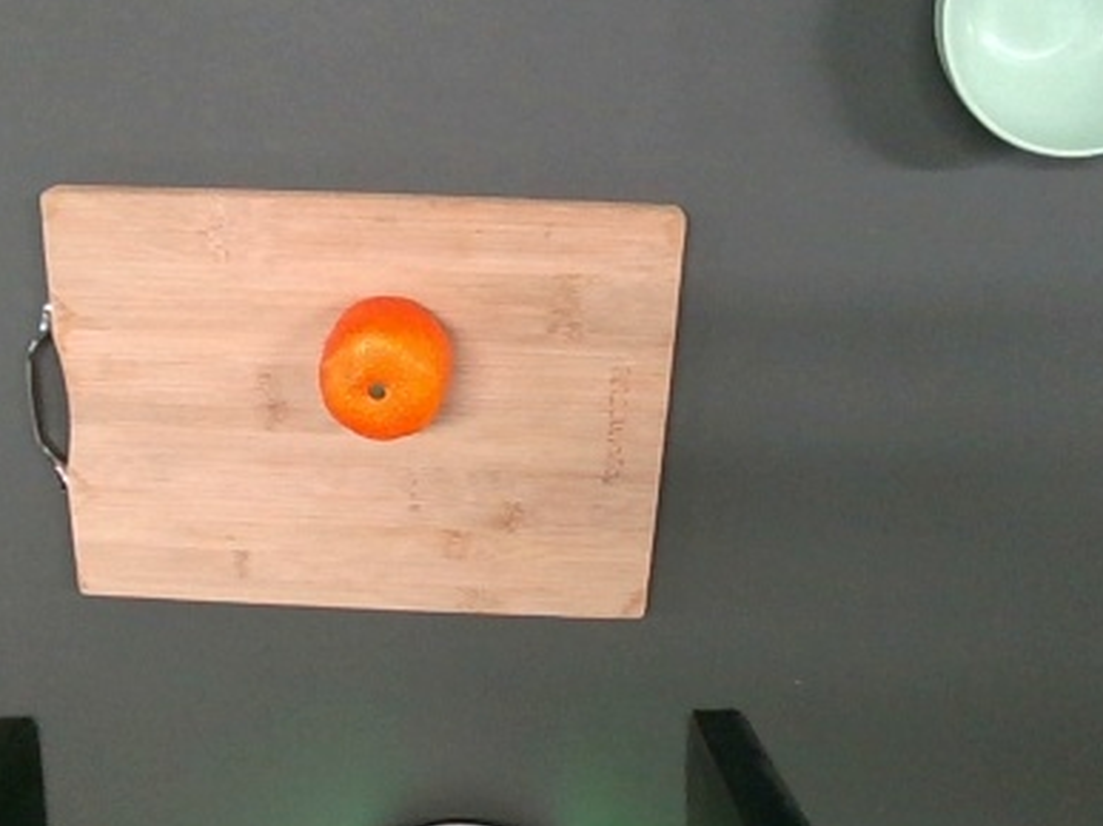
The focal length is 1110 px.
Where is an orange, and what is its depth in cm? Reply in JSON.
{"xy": [383, 377], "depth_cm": 53.3}
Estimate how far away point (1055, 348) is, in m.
0.588
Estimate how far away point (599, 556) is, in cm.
62.7
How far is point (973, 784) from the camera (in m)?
0.680
